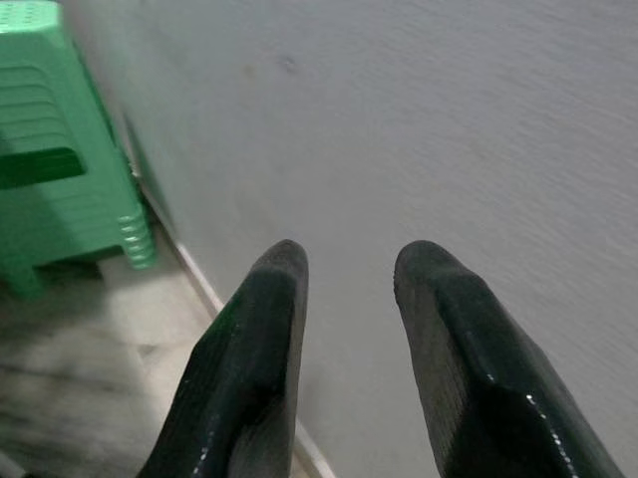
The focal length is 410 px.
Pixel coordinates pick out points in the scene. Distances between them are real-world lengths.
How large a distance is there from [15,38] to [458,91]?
0.82 meters

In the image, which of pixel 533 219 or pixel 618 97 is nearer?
pixel 618 97

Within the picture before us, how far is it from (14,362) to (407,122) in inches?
38.72

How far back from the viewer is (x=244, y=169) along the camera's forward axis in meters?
0.49

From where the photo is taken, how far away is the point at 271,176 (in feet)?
1.43

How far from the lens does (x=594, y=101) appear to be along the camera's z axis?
16.8 cm

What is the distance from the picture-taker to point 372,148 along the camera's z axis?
0.29 m

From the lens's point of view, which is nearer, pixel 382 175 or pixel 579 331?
pixel 579 331

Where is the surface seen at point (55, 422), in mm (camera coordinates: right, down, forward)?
(-536, 379, 808)

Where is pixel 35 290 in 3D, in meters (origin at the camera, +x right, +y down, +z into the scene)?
(-0.675, 0.130, 0.945)

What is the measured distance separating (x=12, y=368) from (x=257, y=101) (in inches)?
33.17

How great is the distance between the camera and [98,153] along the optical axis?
2.840 feet

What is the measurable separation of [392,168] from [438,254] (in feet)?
0.64

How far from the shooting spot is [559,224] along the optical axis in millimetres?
199

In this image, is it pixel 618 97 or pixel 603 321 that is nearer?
pixel 618 97

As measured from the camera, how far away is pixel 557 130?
183 mm

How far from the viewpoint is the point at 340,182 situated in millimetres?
336
